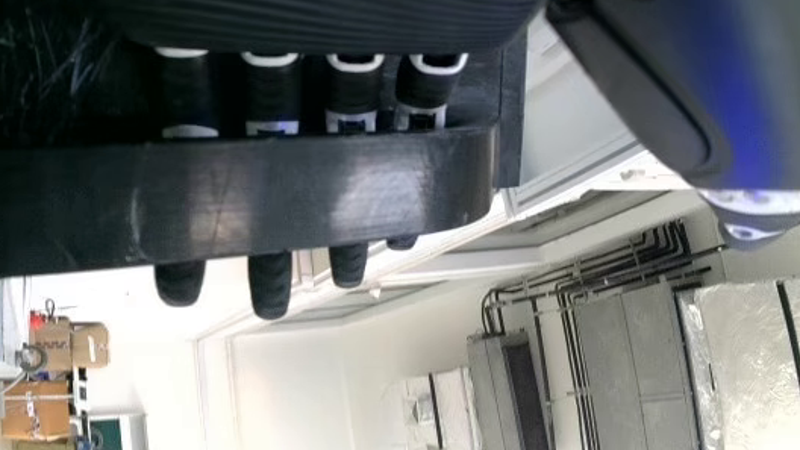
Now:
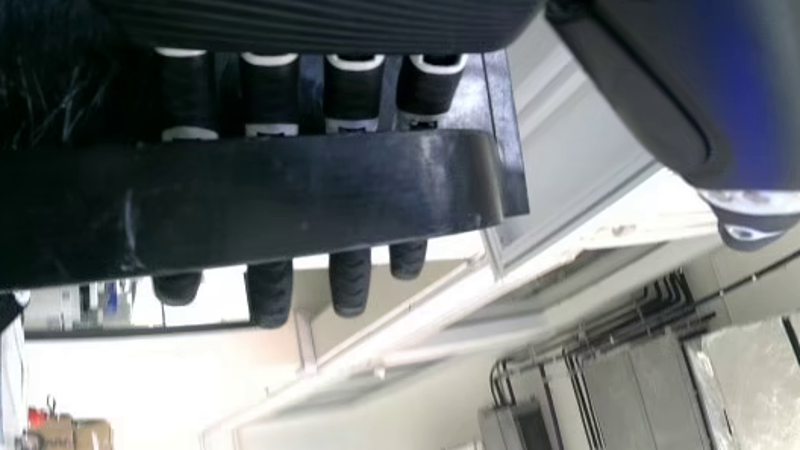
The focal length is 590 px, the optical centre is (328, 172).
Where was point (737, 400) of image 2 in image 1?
[723, 357]
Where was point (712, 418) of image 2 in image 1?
[697, 372]
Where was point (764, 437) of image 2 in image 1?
[746, 397]
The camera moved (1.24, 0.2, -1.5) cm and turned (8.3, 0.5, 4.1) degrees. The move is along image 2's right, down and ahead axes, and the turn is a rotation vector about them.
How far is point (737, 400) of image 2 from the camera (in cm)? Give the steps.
Match in image 1: (723, 357)
Lens distortion: too large to triangulate
Depth by eye ≈ 197.7 cm
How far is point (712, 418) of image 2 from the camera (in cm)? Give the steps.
Match in image 1: (697, 372)
Lens distortion: too large to triangulate
Depth by eye ≈ 204.5 cm
